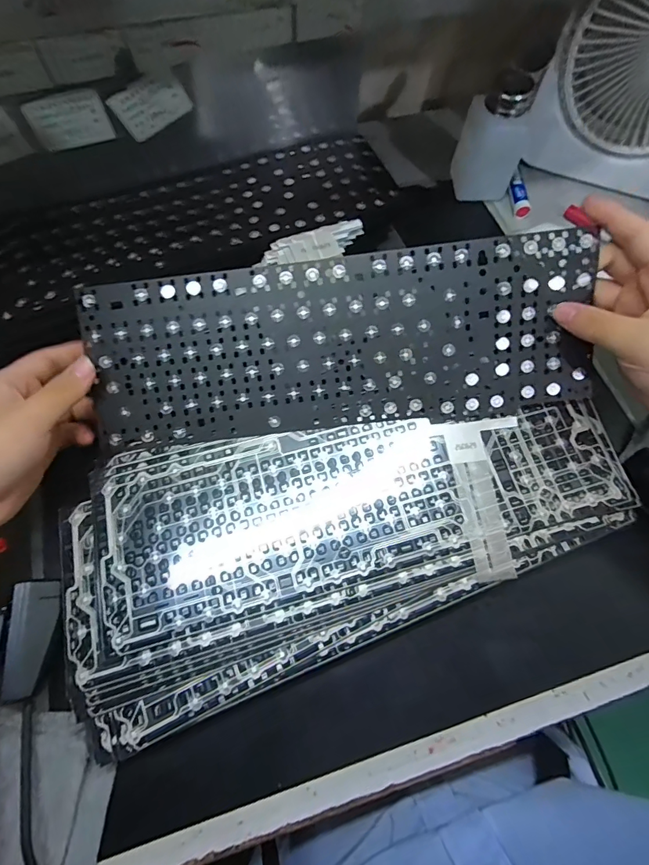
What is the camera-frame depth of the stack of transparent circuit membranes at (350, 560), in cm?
30.1
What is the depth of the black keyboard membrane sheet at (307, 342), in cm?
29.9
